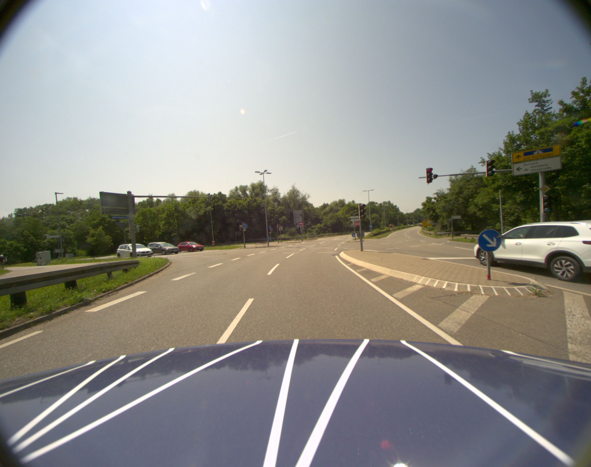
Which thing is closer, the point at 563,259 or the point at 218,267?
the point at 563,259

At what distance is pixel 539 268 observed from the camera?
6.29 m

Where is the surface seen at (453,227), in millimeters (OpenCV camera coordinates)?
(26665, -1418, 35231)

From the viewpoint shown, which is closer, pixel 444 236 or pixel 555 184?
pixel 555 184

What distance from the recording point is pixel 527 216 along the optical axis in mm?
19942

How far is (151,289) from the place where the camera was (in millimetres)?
6655

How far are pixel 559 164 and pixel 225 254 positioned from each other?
25.1 m

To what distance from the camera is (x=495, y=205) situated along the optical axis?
2388 centimetres

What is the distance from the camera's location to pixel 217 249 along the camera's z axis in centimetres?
2965

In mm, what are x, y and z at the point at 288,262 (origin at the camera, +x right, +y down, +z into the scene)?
(-500, 1570, 12248)

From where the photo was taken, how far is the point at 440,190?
119 ft

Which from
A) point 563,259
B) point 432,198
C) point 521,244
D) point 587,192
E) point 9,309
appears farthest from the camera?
point 432,198

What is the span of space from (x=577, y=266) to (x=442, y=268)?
121 inches

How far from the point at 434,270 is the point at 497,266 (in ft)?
11.3

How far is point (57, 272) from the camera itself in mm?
11008

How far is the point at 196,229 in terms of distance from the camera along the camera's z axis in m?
53.2

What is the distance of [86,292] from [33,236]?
10724 centimetres

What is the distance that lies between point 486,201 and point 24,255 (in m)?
133

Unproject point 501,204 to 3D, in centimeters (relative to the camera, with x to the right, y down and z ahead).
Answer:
(2172, -336, 2201)

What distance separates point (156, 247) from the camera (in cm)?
2576

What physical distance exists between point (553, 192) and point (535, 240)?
50.8ft

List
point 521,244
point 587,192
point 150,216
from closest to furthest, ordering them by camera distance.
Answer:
point 521,244
point 587,192
point 150,216
